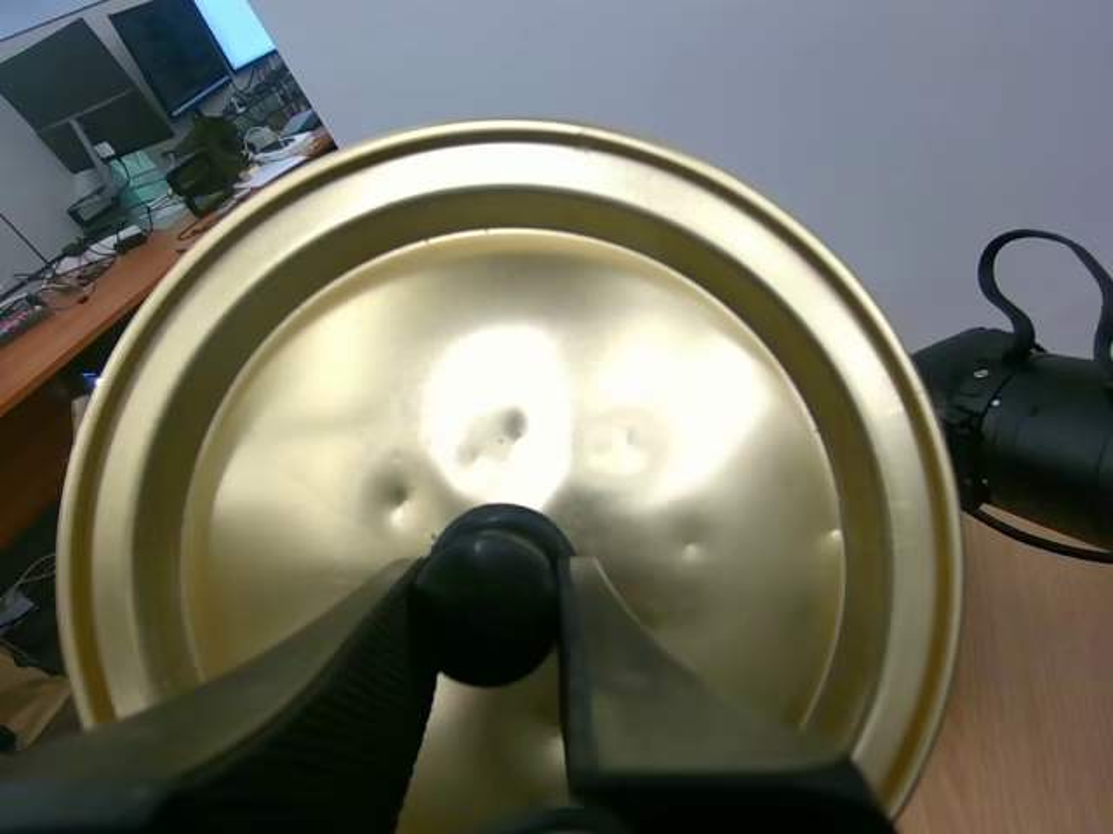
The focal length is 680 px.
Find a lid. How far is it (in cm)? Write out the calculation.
Position in the image: (559, 320)
Edge pixels: (94, 399), (952, 491)
Apparent size = sqrt((952 - 94)**2 + (491 - 399)**2) = 863 px
True size ~ 18.3 cm
Distance = focal length * true size / apparent size = 680 * 18.3 / 863 = 14.4 cm
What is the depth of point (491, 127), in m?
0.150
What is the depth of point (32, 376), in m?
1.685
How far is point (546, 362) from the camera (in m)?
0.154
